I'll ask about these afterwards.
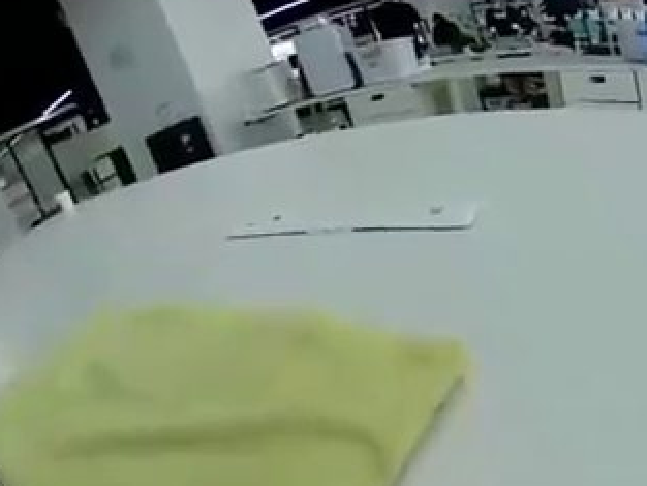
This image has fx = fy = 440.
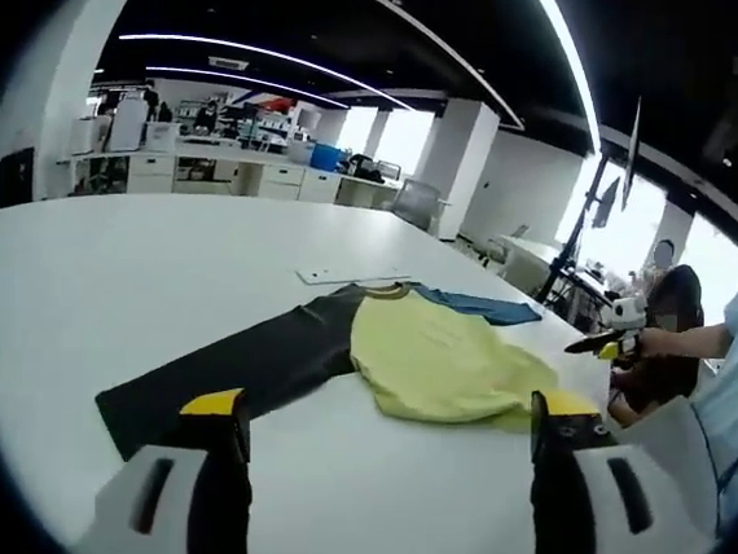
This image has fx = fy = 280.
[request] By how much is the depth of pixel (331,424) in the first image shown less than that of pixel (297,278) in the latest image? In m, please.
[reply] 0.3
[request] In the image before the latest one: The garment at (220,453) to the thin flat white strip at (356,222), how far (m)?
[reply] 0.3
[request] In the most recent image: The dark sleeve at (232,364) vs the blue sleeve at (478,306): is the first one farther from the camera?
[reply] No.
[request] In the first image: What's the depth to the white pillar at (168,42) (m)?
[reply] 2.5
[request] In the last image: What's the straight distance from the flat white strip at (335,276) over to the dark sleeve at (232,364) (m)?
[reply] 0.3
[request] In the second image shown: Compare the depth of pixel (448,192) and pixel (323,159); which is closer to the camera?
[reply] pixel (323,159)
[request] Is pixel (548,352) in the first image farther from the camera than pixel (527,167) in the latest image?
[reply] No.
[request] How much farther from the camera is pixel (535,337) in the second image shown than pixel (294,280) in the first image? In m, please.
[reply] 0.2
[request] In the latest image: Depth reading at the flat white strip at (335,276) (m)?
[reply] 0.6
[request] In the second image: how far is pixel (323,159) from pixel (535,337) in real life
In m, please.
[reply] 2.5
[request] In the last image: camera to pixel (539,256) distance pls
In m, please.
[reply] 2.0
